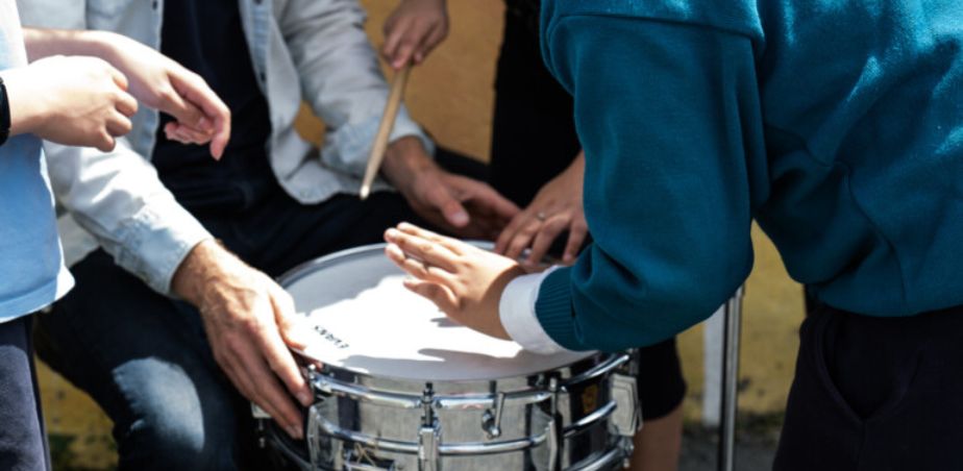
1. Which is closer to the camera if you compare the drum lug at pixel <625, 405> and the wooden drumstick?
The drum lug is nearer the lens.
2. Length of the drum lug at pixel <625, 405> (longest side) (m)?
Maybe 0.06m.
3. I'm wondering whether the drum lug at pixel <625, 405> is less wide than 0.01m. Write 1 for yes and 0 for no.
0
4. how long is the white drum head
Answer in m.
Roughly 0.32m at its longest.
